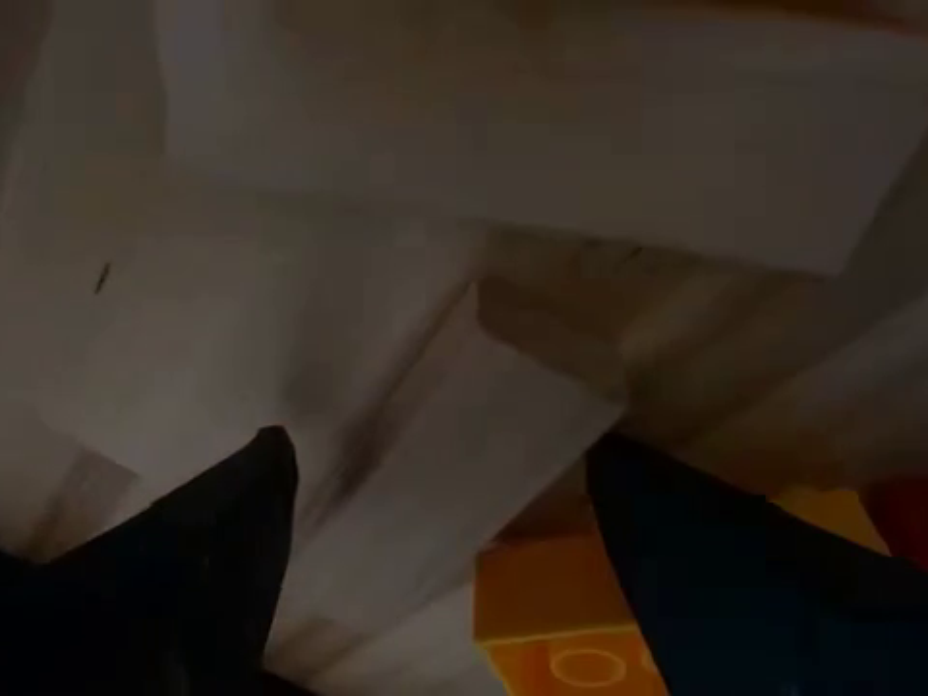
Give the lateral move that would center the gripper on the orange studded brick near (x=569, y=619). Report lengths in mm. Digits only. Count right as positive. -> 19
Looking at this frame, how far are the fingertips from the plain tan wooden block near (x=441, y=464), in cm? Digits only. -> 0.3
